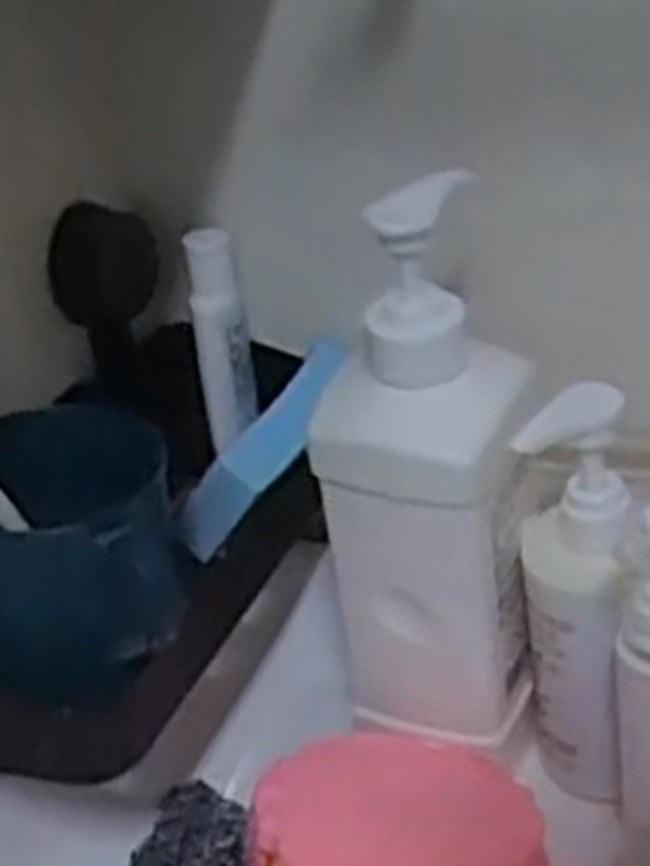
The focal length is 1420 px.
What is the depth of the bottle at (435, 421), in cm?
59.8
